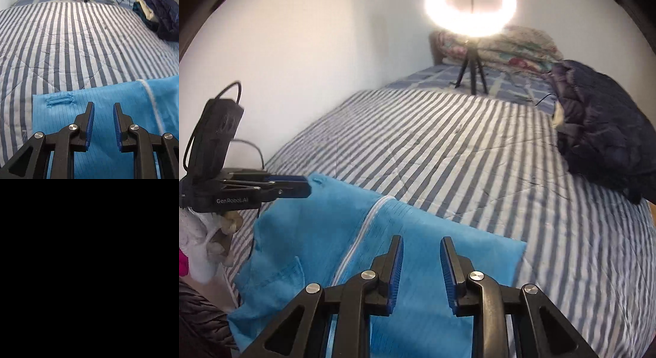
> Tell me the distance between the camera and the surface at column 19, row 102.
6.4 in
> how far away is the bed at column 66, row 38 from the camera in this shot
10.4 in
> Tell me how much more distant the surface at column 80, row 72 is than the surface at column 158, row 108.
1.9 in
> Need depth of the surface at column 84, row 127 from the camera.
3.2 in
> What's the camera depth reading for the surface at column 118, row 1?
21.2 in
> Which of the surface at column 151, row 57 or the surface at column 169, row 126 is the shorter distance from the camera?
the surface at column 169, row 126
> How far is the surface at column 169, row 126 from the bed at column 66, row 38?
11.9 in
